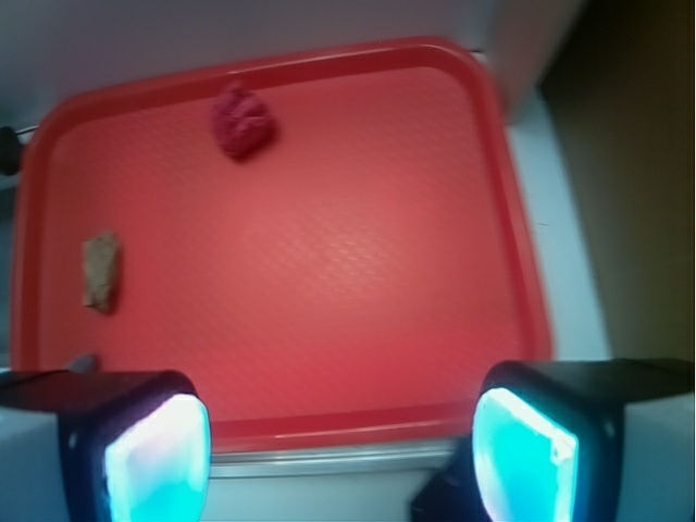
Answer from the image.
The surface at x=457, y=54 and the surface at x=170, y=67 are 264 mm apart.
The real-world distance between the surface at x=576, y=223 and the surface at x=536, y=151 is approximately 69 mm.
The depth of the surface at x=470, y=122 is 305 mm.
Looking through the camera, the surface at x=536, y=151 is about 297 mm away.
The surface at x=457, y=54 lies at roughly 304 mm from the camera.
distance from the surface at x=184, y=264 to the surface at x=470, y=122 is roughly 276 mm
